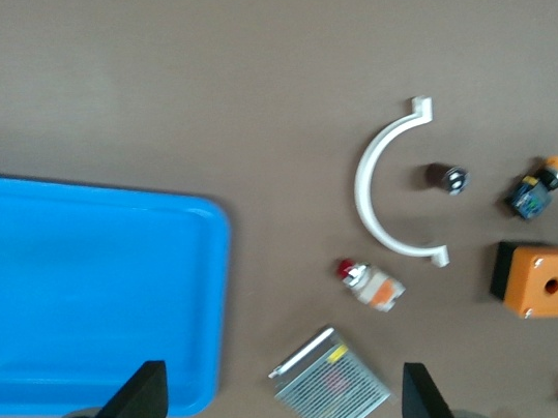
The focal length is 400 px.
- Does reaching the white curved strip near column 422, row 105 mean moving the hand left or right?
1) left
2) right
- 2
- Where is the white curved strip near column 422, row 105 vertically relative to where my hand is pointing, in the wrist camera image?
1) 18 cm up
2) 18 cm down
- 1
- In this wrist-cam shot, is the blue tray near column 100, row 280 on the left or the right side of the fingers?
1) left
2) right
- 1
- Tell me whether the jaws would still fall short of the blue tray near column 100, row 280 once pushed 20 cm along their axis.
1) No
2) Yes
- 2
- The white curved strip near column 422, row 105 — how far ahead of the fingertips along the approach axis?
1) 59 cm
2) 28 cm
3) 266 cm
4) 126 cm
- 2
